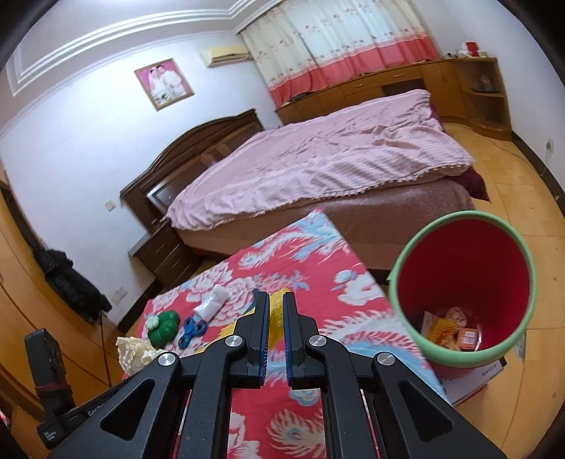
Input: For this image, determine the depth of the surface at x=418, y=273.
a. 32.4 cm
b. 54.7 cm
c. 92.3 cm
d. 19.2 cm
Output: a
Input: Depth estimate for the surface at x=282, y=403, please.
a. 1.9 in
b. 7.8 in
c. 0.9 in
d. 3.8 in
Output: b
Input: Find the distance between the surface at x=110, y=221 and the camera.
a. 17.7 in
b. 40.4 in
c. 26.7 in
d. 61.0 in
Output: d
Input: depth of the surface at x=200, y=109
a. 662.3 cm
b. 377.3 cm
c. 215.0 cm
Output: c
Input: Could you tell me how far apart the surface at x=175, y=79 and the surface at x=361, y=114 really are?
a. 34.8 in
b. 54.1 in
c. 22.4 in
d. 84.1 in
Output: d
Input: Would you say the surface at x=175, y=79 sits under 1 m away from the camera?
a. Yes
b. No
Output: b
